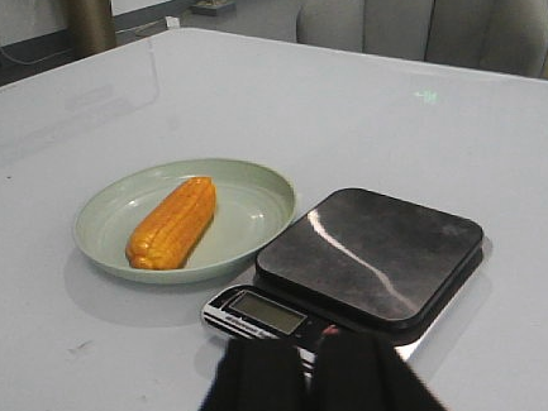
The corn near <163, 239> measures five centimetres across.
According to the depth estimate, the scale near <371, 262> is forty-five centimetres from the camera.
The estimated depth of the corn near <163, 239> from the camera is forty-nine centimetres.
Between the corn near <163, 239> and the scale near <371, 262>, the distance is seventeen centimetres.
